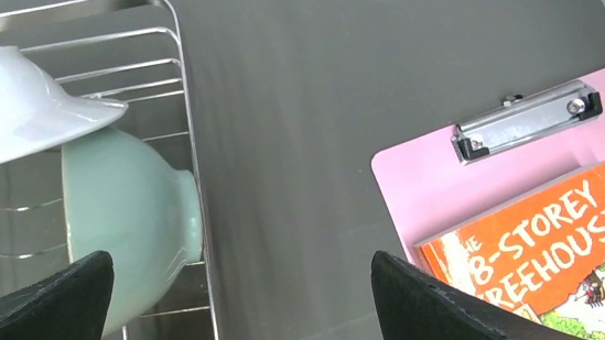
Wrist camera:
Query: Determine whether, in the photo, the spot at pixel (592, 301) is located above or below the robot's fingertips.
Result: below
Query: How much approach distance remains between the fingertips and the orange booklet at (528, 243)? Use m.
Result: 0.072 metres
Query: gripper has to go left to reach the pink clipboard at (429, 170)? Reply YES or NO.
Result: NO
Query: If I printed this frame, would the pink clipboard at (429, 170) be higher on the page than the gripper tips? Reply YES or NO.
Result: YES
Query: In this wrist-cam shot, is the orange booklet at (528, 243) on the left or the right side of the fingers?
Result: right
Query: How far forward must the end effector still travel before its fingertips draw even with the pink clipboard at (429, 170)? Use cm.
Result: 13.3 centimetres
